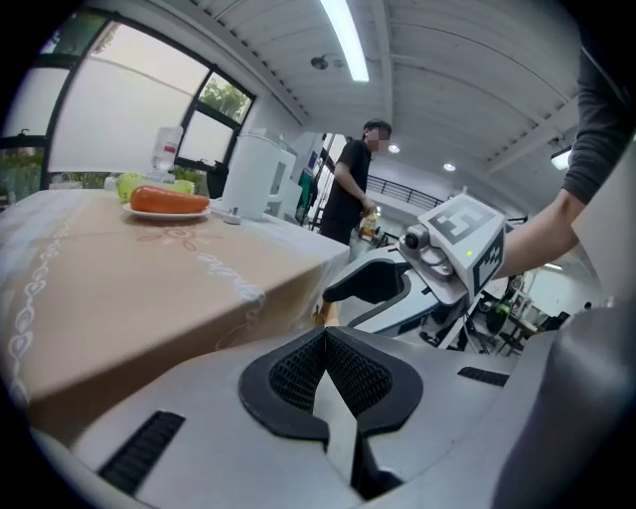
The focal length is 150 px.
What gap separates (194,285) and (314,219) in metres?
4.48

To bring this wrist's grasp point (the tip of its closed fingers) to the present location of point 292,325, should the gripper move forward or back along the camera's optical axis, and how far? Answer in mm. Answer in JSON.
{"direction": "forward", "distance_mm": 102}

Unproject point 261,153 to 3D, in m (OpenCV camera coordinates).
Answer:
(-0.174, -0.290, 0.369)

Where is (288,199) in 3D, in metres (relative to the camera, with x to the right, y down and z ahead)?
(-0.666, -1.089, 2.830)

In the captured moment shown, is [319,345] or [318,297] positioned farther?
[318,297]

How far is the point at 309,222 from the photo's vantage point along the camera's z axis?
443.7 cm

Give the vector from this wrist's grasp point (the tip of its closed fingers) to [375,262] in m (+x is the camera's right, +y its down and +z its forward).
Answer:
(0.057, -0.043, 0.071)

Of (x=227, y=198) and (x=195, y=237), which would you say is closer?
(x=195, y=237)

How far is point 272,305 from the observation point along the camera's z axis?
14.1 cm

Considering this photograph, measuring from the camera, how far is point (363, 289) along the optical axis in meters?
0.20

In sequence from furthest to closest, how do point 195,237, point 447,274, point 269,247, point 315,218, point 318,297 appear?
point 315,218, point 318,297, point 269,247, point 195,237, point 447,274

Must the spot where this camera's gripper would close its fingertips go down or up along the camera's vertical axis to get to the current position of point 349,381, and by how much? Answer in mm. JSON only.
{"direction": "down", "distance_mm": 24}

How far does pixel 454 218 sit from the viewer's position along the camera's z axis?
0.12 metres

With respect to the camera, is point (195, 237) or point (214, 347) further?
point (195, 237)

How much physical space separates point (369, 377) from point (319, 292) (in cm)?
23.4

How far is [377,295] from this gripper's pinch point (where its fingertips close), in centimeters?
11.6

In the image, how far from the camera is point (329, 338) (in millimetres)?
96

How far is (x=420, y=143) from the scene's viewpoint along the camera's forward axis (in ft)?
6.59

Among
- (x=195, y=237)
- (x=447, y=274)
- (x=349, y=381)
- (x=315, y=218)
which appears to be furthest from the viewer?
(x=315, y=218)

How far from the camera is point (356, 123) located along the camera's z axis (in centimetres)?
225.9

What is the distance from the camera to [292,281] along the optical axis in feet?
0.56

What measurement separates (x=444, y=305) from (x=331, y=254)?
0.24 metres

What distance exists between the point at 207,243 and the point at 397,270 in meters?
0.24

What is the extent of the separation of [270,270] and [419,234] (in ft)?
0.54

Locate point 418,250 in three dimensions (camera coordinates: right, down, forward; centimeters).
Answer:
(10.2, -0.5, 14.4)

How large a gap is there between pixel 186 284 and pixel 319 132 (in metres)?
3.71

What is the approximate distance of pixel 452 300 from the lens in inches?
4.03
